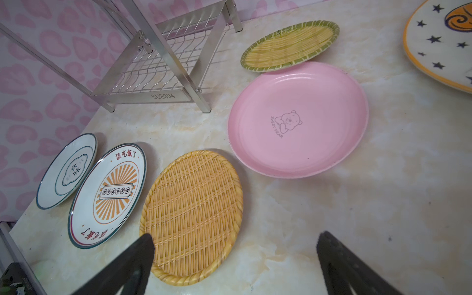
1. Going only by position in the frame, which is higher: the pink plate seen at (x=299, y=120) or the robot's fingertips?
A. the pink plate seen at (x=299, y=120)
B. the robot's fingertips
A. the pink plate seen at (x=299, y=120)
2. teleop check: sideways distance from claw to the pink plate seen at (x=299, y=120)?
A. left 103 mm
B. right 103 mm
B. right 103 mm
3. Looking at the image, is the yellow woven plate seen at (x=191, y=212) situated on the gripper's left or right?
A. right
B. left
B. left
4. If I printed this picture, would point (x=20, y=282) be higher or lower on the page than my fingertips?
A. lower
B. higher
A. lower
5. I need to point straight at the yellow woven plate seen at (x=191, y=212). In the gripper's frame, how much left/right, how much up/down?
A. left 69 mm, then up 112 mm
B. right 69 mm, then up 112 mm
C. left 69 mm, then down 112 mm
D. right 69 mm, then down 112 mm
C. left 69 mm, then down 112 mm
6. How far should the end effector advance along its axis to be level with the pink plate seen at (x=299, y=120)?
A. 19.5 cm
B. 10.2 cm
A. 19.5 cm
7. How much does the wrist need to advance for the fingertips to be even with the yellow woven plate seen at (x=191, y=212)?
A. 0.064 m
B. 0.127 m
B. 0.127 m
